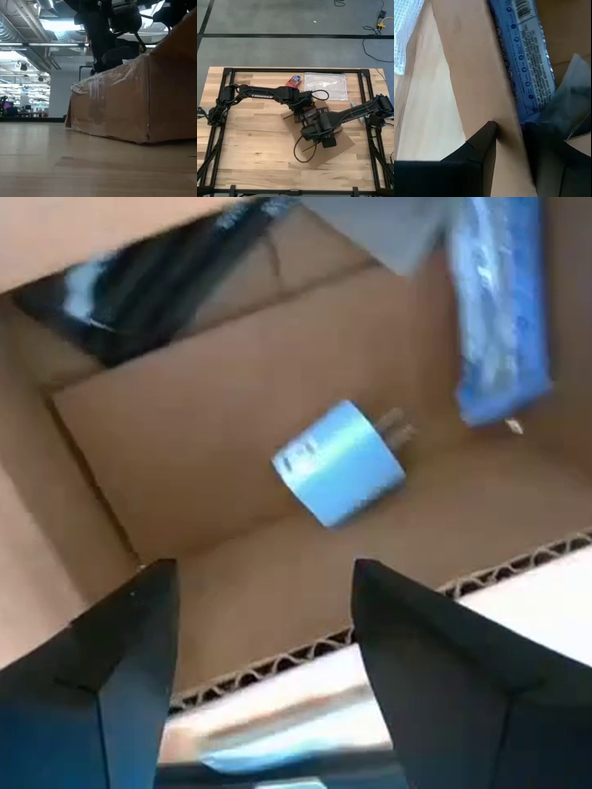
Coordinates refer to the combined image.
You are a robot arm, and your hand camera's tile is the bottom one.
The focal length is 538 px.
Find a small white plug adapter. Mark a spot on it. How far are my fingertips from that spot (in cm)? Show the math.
Where the fingertips would meet: at (271, 583), depth ≈ 10.9 cm
Small white plug adapter: at (342, 459), depth ≈ 24.2 cm
Ahead = object depth - fingertip depth = 24.2 - 10.9 = 13.3 cm
Right of the fingertips ≈ 4.5 cm
Down from the fingertips ≈ -3.3 cm
Total distance = sqrt(ahead^2 + right^2 + down^2) = sqrt(13.3^2 + 4.5^2 + (-3.3)^2) = 14.4 cm
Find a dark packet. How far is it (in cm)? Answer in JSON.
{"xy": [156, 279], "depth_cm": 20.3}
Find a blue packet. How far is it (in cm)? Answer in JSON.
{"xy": [499, 311], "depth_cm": 21.2}
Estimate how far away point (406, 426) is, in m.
0.261
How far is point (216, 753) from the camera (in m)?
0.349
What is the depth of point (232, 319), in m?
0.220
